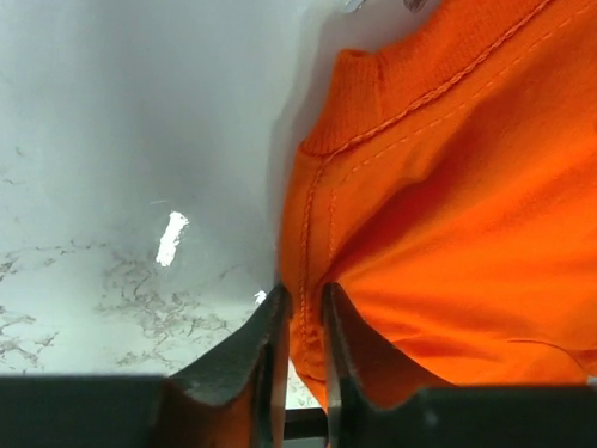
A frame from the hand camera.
Estimate the camera's range to point <116, 94>.
Answer:
0.088 meters
Distance of point <145, 166> from the lens?
Answer:
0.102 meters
How far off is point <548, 84> from whoever took this picture?
Answer:
0.105 meters
